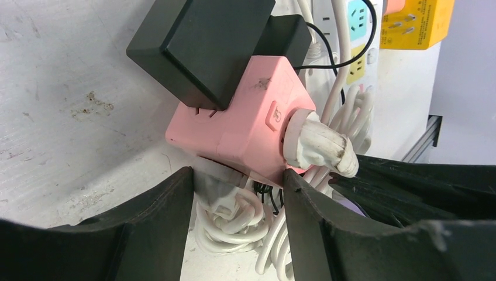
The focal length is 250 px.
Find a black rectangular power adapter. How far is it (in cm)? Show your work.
Position in the image: (192, 46)
Endpoints: (148, 14), (248, 61)
Apparent size = √((248 - 148)² + (61 - 14)²) = 110 px
True size ≈ 5.0 cm
Depth = focal length · true size / apparent size = 250 · 5.0 / 110 = 11.4 cm
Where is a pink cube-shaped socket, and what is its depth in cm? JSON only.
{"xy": [234, 136], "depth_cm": 11.8}
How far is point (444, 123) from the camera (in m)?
0.628
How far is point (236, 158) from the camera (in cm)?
11.6
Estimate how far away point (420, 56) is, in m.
0.438
